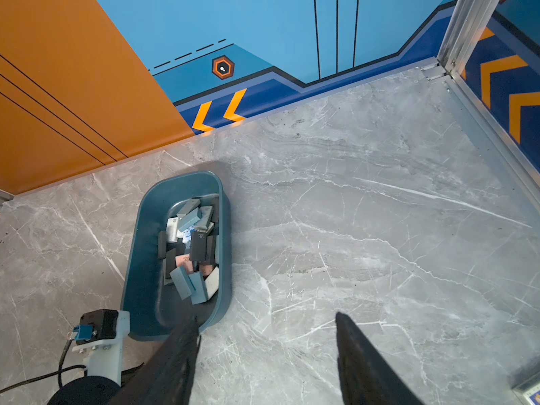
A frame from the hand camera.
1. After going 130 mm forward, am I still short of the blue eraser located at [184, 286]?
yes
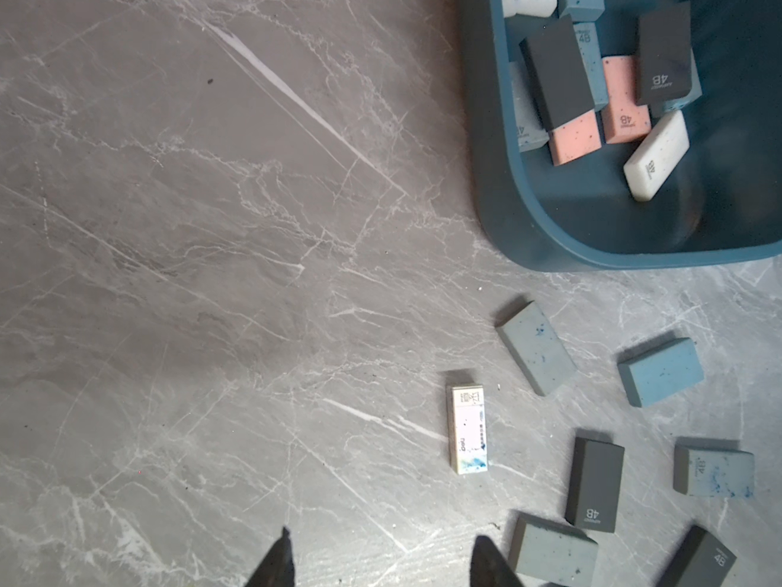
2. After going 300 mm forward, am I still short of the white sleeved eraser located at [649, 168]?
no
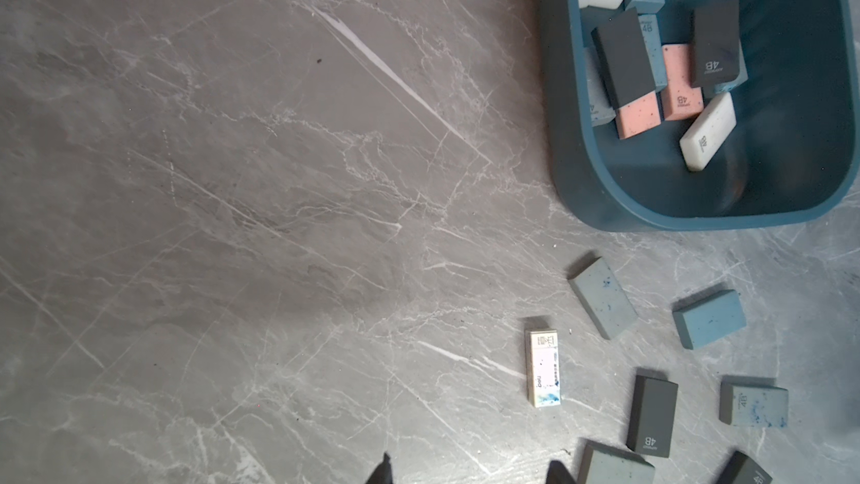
3. After going 82 mm forward, am I still short of the dark eraser located at [628, 79]?
yes
